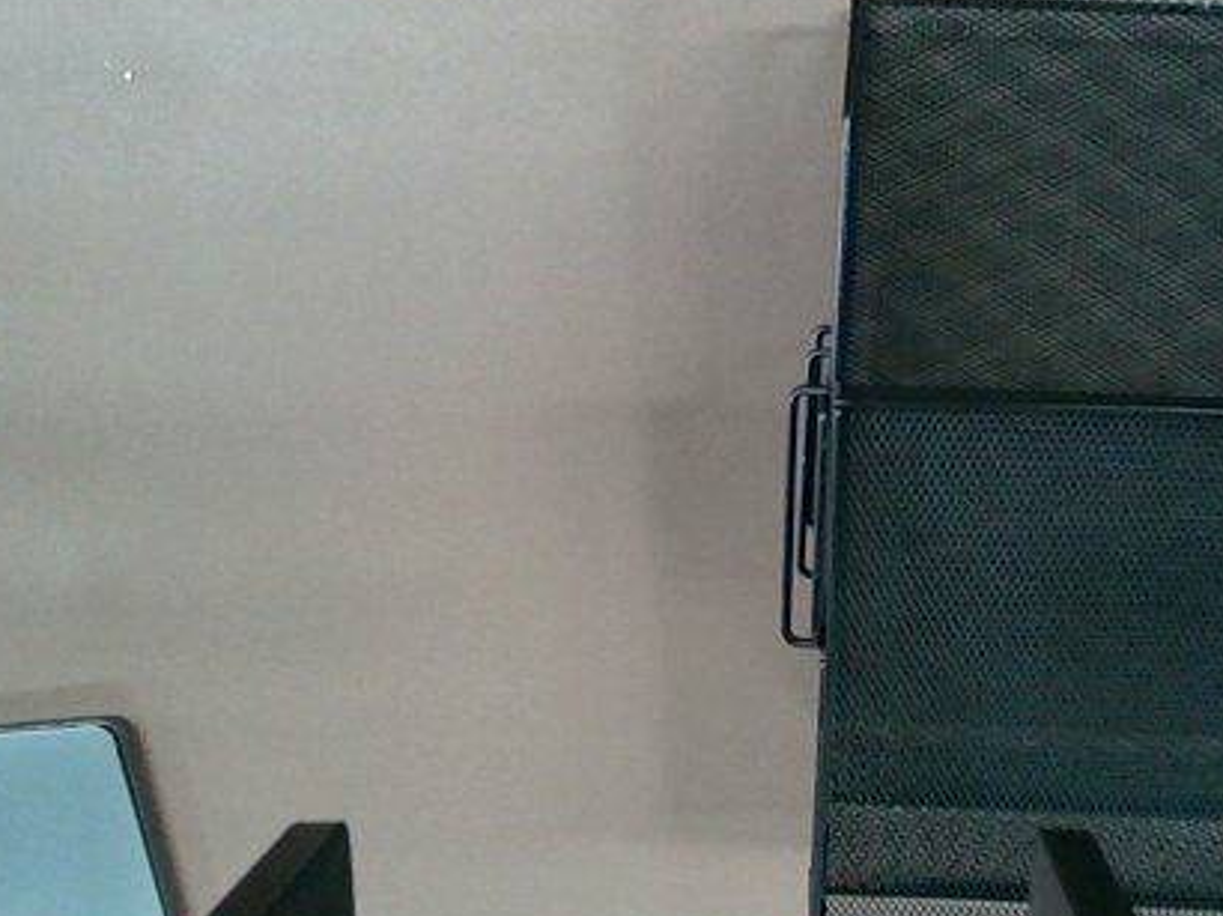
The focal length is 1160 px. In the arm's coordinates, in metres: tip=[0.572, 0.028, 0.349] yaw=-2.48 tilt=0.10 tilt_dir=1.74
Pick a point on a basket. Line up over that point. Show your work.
Basket: pixel (1185, 252)
Spot straight below the gripper: (786, 407)
Offset right in the image ≈ 0.169 m
Offset up in the image ≈ 0.066 m
Image right, in the arm's axes = (cos(yaw), sin(yaw)) = (cos(-2.48), sin(-2.48)) = (-0.789, -0.614)
Image up, in the arm's axes = (-sin(yaw), cos(yaw)) = (0.614, -0.789)
Move = offset right × image right + offset up × image up = 0.169 × (-0.789, -0.614) + 0.066 × (0.614, -0.789) = (-0.093, -0.156) m
Target = tip + move = (0.572, 0.028) + (-0.093, -0.156) = (0.479, -0.128) m
Length of the move = √((-0.093)² + (-0.156)²) = 0.182 m
Lined up to begin with (within 0.02 m)? 0.182 ≥ 0.02, so no
